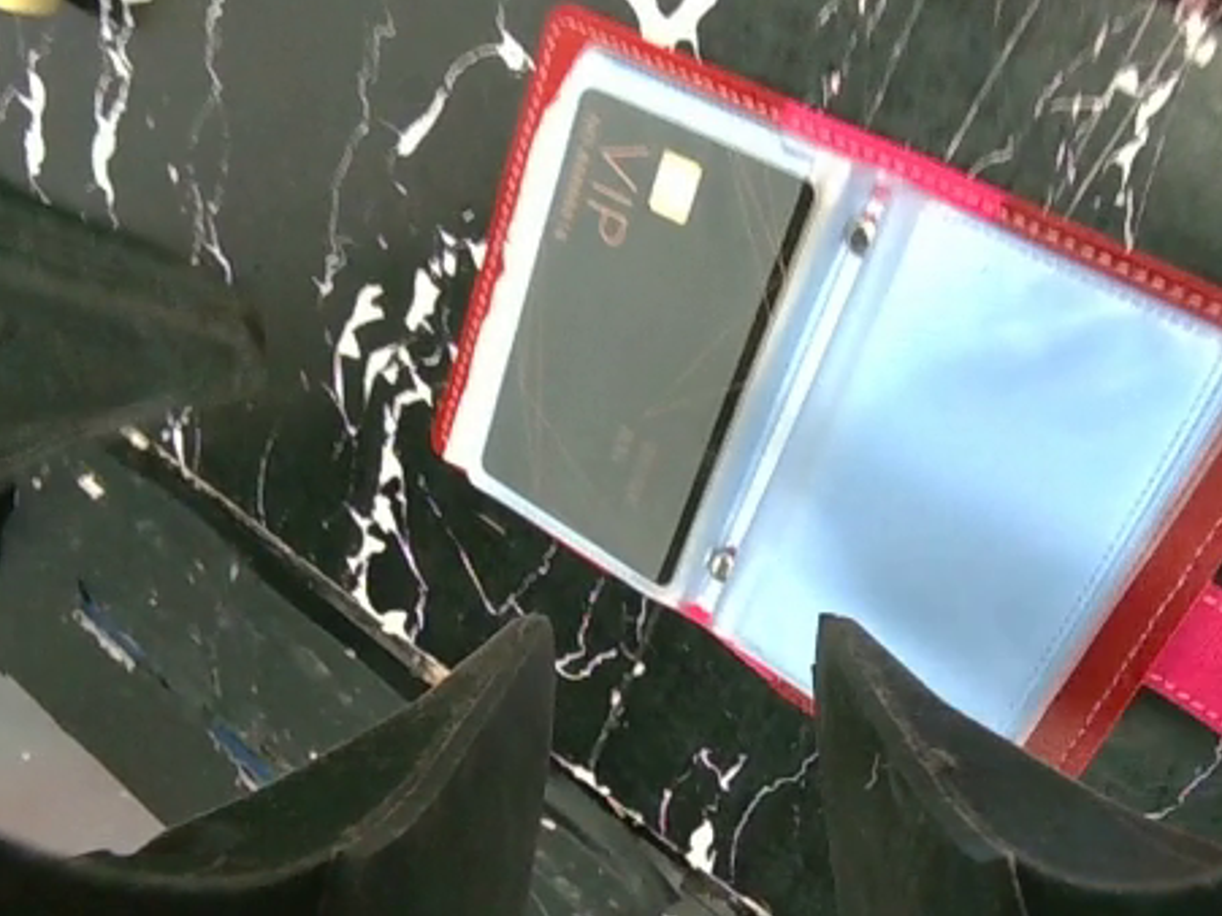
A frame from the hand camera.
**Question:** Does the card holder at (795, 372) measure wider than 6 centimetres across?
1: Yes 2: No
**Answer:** 1

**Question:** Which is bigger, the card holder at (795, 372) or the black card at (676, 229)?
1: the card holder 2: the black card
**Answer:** 1

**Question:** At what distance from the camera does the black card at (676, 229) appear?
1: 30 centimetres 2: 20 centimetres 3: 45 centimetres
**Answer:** 2

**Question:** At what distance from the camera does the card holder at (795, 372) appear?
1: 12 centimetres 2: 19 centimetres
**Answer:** 2

